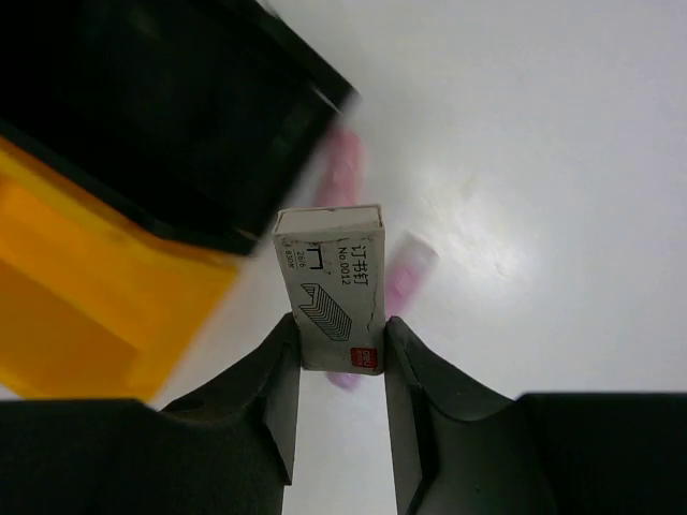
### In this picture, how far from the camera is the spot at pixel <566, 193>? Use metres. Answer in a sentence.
The camera is separated from the spot at pixel <566, 193> by 0.267 metres.

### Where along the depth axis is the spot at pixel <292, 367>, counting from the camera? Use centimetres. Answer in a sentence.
The distance between the lens and the spot at pixel <292, 367> is 11.9 centimetres.

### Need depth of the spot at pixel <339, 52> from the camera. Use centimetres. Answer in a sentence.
Measured from the camera, the spot at pixel <339, 52> is 25.3 centimetres away.

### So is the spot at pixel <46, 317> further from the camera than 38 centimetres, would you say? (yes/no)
no

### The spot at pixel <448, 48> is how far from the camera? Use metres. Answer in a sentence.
The spot at pixel <448, 48> is at a depth of 0.249 metres.

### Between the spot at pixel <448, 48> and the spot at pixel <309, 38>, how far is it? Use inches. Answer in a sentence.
The distance of the spot at pixel <309, 38> from the spot at pixel <448, 48> is about 3.3 inches.

